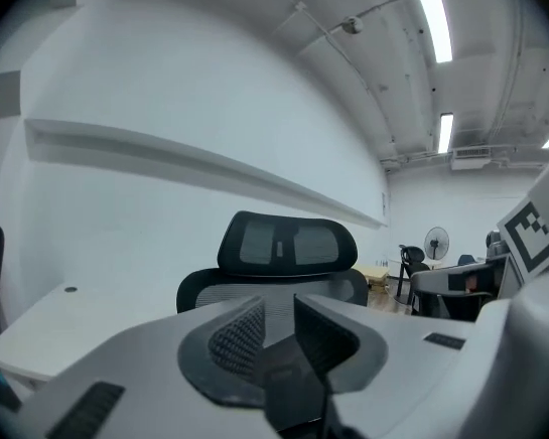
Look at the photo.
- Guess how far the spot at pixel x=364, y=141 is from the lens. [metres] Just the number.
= 2.236
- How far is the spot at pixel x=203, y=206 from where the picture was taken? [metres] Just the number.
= 0.747
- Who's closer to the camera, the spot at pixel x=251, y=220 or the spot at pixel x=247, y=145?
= spot at pixel x=251, y=220
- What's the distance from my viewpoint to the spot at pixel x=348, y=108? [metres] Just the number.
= 1.805
